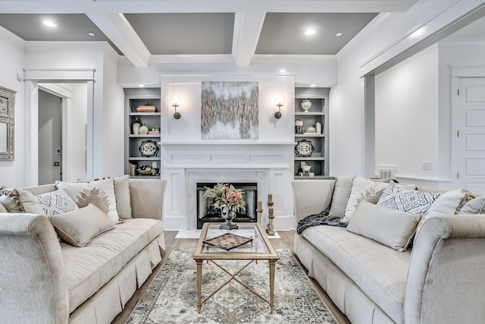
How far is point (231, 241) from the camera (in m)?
2.299
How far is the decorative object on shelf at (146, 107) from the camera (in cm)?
495.3
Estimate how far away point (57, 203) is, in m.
2.195
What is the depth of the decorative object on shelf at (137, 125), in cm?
502.7
